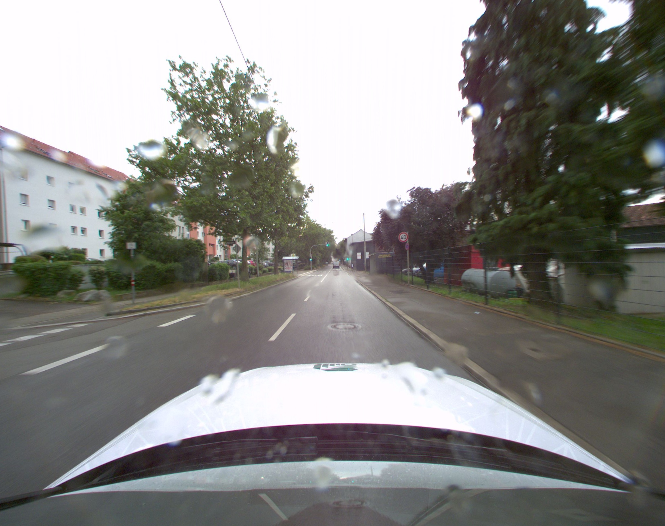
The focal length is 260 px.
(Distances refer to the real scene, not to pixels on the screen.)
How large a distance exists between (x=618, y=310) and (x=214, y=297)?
14410 millimetres

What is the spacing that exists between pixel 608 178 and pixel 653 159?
1.72 feet

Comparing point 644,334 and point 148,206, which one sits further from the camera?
point 148,206

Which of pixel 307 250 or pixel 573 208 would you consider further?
pixel 307 250

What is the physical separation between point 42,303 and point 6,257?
23.0 m

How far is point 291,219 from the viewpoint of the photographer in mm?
27163

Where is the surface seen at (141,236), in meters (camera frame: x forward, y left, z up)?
(22.41, 16.37, 2.25)

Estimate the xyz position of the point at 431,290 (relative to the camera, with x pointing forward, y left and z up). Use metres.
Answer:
(12.01, -4.52, -1.23)

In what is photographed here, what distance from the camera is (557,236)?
5.34 metres

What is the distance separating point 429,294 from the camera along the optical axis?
36.8ft

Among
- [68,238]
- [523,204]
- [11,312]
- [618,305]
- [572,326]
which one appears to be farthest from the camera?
[68,238]

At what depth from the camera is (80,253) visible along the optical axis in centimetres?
3156

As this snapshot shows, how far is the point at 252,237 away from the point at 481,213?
1899cm

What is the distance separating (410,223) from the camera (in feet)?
53.5

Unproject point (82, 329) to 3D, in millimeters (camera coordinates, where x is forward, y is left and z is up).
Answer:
(7348, 7017, -1851)

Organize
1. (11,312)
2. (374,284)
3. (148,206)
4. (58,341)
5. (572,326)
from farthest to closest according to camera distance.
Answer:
1. (148,206)
2. (374,284)
3. (11,312)
4. (58,341)
5. (572,326)

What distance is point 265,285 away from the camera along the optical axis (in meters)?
18.0

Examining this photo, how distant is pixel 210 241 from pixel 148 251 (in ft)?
165

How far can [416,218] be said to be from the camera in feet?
57.2

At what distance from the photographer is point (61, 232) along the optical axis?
31122 millimetres

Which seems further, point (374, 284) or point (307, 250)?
point (307, 250)

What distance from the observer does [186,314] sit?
8669mm

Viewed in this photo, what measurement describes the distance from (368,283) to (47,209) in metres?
37.4
